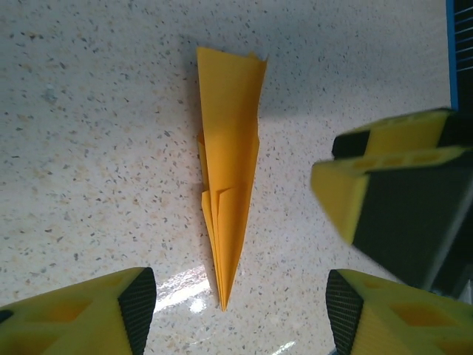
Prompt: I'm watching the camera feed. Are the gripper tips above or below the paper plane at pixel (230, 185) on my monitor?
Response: below

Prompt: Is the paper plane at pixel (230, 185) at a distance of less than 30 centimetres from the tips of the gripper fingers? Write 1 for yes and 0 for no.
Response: 1

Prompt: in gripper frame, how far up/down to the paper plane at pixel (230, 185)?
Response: down 3.7 centimetres

